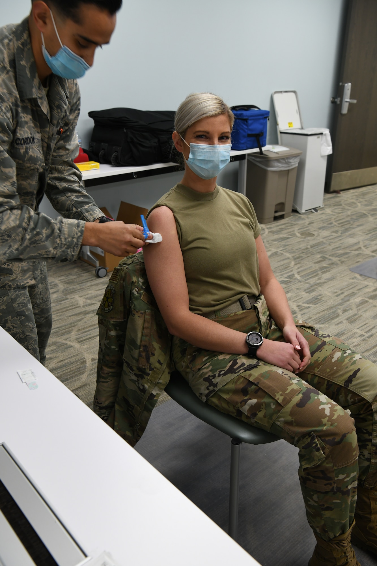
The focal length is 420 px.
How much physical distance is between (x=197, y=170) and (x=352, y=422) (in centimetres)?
82

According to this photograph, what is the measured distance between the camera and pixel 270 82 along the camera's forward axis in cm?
455

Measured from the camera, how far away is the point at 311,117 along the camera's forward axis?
205 inches

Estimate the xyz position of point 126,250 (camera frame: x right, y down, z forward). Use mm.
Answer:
(-158, -82, 1065)

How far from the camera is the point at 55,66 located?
3.52ft

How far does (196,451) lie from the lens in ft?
5.26

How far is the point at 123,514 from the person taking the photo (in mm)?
583

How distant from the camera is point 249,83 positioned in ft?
14.3

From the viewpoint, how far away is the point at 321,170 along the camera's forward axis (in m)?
4.67

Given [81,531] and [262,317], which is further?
[262,317]

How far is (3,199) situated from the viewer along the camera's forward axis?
97 cm

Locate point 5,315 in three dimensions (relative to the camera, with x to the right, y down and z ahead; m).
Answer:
(-0.51, 0.09, 1.17)

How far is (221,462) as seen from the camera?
155cm

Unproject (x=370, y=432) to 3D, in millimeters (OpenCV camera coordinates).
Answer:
(492, 403, 1134)

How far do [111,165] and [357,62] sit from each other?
3.64 meters

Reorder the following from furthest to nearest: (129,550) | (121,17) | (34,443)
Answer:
(121,17), (34,443), (129,550)

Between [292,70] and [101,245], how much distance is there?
14.8ft

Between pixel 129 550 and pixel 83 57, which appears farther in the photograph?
pixel 83 57

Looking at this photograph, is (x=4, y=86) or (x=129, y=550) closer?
(x=129, y=550)

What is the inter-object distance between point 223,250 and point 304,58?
447cm

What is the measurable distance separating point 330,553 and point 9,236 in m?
1.10

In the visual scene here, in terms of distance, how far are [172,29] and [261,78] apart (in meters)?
1.24

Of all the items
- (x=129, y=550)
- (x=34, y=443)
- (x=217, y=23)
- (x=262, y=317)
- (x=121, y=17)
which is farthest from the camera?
(x=217, y=23)
